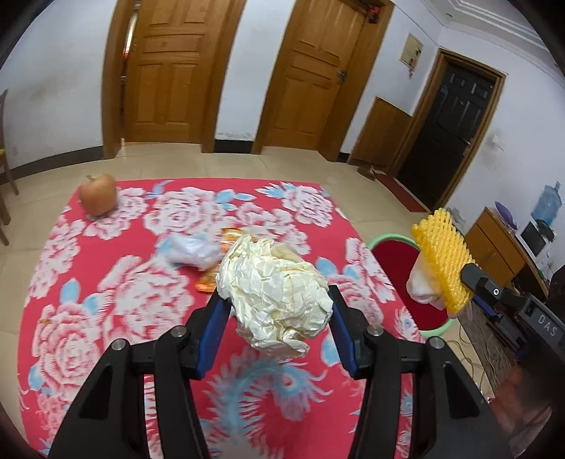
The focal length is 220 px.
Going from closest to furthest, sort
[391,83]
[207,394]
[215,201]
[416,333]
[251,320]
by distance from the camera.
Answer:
[251,320], [207,394], [416,333], [215,201], [391,83]

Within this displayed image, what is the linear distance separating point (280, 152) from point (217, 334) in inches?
84.77

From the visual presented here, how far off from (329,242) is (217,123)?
1.617m

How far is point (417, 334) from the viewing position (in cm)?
25.2

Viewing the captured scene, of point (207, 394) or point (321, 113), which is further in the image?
point (321, 113)

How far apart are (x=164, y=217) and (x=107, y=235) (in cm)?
9.5

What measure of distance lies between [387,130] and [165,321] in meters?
2.735

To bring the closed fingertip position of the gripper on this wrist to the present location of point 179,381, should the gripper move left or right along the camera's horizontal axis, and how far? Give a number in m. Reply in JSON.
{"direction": "left", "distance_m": 0.030}

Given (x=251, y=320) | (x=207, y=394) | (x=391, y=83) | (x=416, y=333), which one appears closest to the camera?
(x=251, y=320)

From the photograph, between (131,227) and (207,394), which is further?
(131,227)

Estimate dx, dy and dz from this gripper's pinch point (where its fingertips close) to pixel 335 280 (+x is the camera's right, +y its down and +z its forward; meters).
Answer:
(0.079, 0.031, 0.166)

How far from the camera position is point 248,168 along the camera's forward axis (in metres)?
1.658

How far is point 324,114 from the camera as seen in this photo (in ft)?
6.847

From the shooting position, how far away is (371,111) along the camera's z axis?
75.26 inches

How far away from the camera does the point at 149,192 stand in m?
0.334

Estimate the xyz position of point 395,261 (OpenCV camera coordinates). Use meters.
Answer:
(0.280, 0.067, 0.471)

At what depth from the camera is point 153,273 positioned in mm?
228

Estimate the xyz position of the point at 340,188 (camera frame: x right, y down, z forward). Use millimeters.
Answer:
(534, -401, 1830)

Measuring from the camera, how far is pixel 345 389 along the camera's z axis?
0.181 m

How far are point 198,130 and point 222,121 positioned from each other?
292mm

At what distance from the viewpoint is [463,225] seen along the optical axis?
1.719m

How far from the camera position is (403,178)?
8.347 feet

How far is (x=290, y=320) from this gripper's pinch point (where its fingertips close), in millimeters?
36

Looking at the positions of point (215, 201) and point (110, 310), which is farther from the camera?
point (215, 201)

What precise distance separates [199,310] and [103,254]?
0.237m

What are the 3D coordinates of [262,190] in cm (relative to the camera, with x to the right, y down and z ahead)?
(-3.5, -8.5, 42.0)

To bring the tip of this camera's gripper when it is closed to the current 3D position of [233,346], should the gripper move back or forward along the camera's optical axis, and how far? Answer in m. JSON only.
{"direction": "forward", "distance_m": 0.064}
